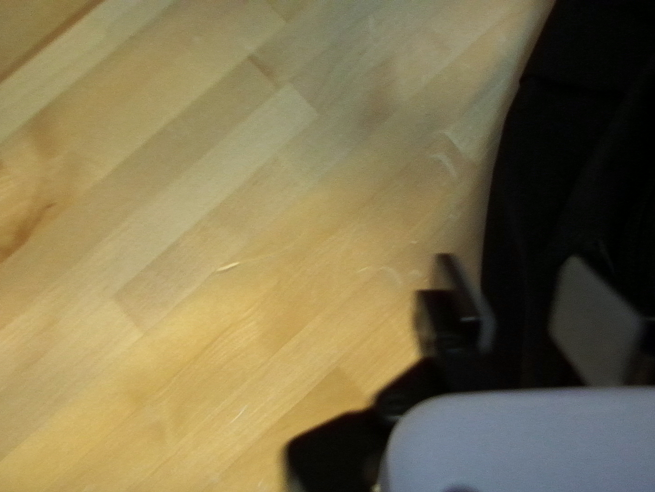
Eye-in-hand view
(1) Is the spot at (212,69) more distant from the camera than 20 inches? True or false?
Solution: false
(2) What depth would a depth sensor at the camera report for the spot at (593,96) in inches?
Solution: roughly 10.6 inches
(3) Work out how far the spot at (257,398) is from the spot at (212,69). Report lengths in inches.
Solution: roughly 7.6 inches
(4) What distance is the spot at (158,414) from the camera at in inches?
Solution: roughly 10.1 inches
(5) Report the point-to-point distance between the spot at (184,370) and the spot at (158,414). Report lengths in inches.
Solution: roughly 1.1 inches
